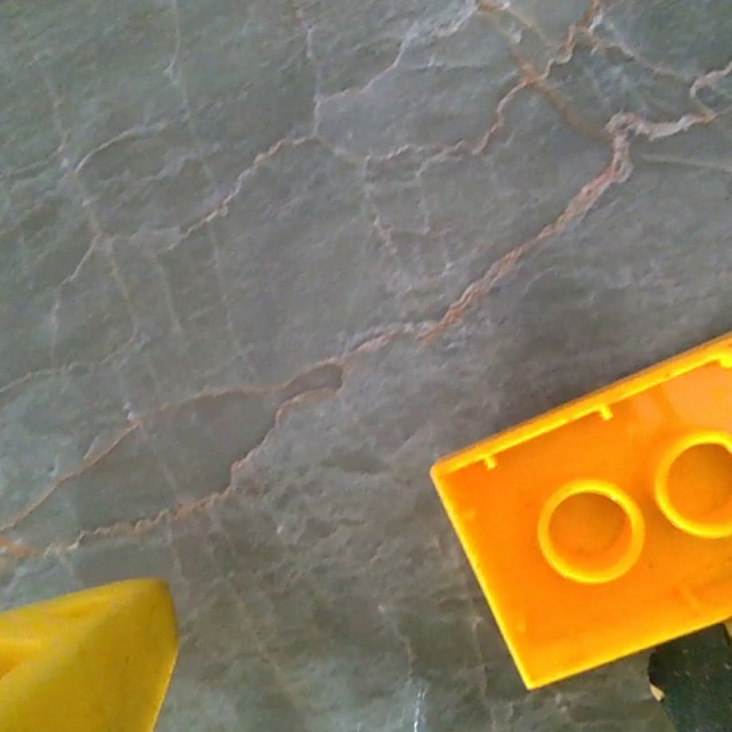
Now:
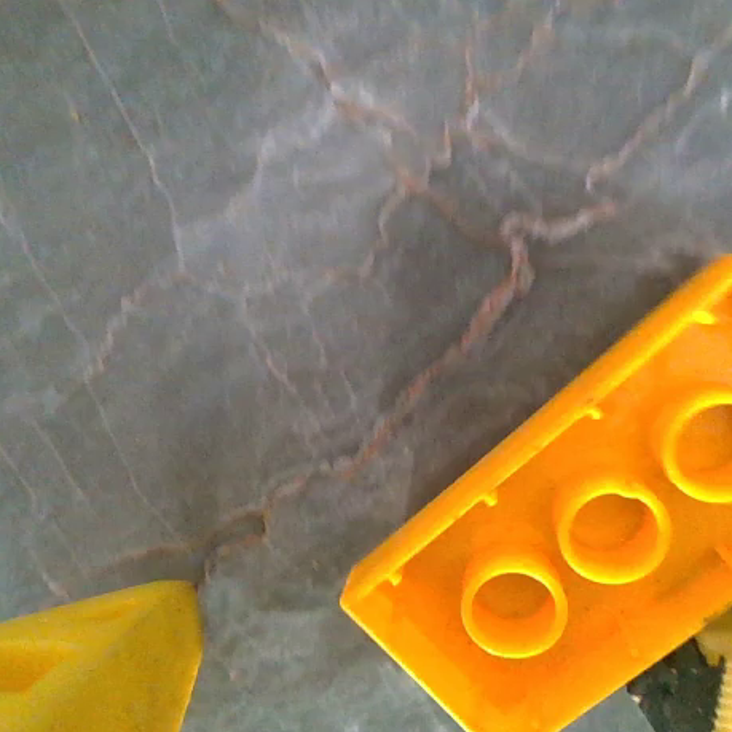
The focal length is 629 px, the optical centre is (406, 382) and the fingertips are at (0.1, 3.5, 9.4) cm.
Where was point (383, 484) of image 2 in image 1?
[461, 351]
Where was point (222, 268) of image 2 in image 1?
[351, 135]
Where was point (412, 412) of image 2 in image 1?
[499, 284]
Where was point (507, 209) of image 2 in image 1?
[616, 108]
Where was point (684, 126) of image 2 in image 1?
out of view
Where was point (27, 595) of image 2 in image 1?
[107, 422]
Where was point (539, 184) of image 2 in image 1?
[647, 88]
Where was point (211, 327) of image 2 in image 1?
[331, 186]
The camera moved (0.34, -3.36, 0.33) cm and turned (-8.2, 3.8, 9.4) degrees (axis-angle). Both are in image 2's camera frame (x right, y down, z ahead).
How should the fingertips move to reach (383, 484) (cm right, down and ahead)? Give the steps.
Same point in image 1: (461, 351)
Lens distortion: small
Corrected for the turn = (461, 351) rotated by (8.2, -3.8, -9.4) degrees = (407, 255)
Shift in y = 255 - 484 = -229 px
Pixels from centre = 255 - 382 = -127 px
Depth = (focal length * move down - pixels from centre * move ahead) / shift = (629 * (-3.36) - (-127) * 0.33) / (-229) = (-2113.44 - (-41.91)) / (-229) = -2071.53 / (-229) = 9.0 cm
Right of the camera = (x - centre x) * depth / focal length = (383 - 406) * 9.0 / 629 = -0.3 cm
Down from the camera = (y - centre y) * depth / focal length = (484 - 382) * 9.0 / 629 = 1.5 cm
From the fingertips = (right, down, depth) - fingertips = (-0.3, 1.5, 9.0) - (0.1, 3.5, 9.4) = (-0.4, -2.0, -0.4) cm
Between the fingers? no
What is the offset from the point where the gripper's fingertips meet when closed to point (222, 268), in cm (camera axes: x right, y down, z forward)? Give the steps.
Same point in image 1: (351, 135)
Lens distortion: small
Corrected for the turn = (351, 135) rotated by (8.2, -3.8, -9.4) degrees = (253, 38)
Shift in y = 38 - 268 = -230 px
Pixels from centre = 38 - 382 = -344 px
Depth = (focal length * move down - pixels from centre * move ahead) / shift = (629 * (-3.36) - (-344) * 0.33) / (-230) = (-2113.44 - (-113.52)) / (-230) = -1999.92 / (-230) = 8.7 cm
Right of the camera = (x - centre x) * depth / focal length = (222 - 406) * 8.7 / 629 = -2.5 cm
Down from the camera = (y - centre y) * depth / focal length = (268 - 382) * 8.7 / 629 = -1.6 cm
From the fingertips = (right, down, depth) - fingertips = (-2.5, -1.6, 8.7) - (0.1, 3.5, 9.4) = (-2.6, -5.1, -0.7) cm
Between the fingers? no
